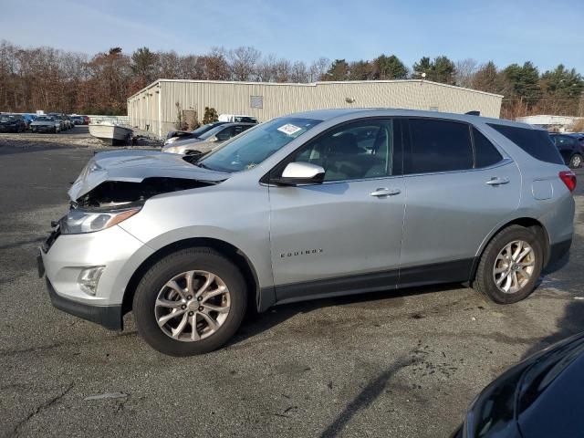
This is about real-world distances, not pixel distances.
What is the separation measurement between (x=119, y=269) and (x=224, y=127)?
13.3 metres

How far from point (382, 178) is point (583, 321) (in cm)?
237

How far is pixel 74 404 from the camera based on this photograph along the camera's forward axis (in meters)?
2.82

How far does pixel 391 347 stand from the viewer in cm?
365

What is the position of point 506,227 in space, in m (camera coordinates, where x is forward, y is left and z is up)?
(4.47, -2.07, -0.08)

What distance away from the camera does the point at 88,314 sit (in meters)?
3.20

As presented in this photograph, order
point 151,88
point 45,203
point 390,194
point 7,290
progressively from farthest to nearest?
point 151,88 → point 45,203 → point 7,290 → point 390,194

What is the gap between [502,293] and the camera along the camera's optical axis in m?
4.54

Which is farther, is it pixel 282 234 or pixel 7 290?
pixel 7 290

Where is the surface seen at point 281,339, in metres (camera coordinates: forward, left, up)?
(3.72, 0.08, -0.97)

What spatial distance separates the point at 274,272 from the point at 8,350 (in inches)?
79.9

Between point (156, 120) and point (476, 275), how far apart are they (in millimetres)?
39100

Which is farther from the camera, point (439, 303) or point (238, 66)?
point (238, 66)

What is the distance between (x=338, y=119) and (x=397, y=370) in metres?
2.03

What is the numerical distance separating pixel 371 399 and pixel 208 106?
3809 cm

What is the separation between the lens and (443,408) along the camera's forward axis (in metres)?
2.90

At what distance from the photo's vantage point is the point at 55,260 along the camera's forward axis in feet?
10.7

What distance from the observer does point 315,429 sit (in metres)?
2.66

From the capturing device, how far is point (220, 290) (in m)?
3.41

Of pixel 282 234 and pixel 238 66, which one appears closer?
pixel 282 234

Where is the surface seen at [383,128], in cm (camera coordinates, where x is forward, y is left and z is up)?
(404, -80, 79)

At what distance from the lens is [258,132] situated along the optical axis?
14.7 feet

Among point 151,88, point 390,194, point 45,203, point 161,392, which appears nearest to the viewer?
point 161,392
